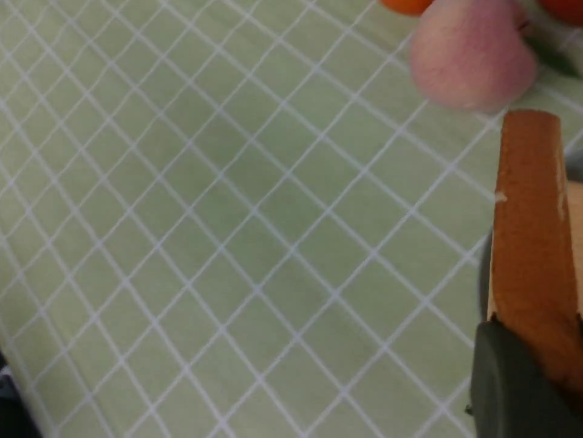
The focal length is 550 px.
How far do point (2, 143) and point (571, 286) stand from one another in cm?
62.9

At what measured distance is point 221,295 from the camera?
1.383ft

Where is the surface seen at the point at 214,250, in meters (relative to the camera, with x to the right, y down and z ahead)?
(-0.061, 0.025, 0.438)

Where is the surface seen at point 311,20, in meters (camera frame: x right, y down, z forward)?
(0.018, -0.169, 0.475)

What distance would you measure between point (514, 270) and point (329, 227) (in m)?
0.275

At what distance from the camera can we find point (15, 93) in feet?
2.090

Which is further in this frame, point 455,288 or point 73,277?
point 73,277

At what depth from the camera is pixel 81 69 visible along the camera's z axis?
0.597m

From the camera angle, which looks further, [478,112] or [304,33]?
[304,33]

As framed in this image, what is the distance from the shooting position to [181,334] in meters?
0.426

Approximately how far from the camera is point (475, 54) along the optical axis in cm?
32.0

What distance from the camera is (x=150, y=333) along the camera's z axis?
1.446 feet

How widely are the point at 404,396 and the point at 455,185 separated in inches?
5.56

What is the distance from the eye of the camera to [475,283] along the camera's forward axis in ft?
1.108

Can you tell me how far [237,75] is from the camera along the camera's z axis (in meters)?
0.492

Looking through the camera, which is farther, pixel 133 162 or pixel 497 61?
pixel 133 162

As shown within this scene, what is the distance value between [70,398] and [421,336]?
0.292 metres

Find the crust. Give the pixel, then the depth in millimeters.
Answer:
(529, 213), 141 millimeters
